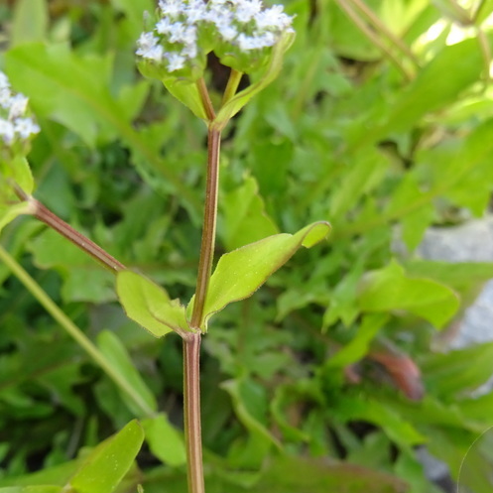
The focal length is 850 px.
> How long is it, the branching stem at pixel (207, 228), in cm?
1.9
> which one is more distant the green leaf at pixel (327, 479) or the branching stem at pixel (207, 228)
green leaf
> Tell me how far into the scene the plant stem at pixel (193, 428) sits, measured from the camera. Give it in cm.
8.7
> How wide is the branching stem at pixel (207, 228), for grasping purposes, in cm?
0.1
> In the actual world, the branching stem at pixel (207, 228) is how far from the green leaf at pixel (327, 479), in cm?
7.0
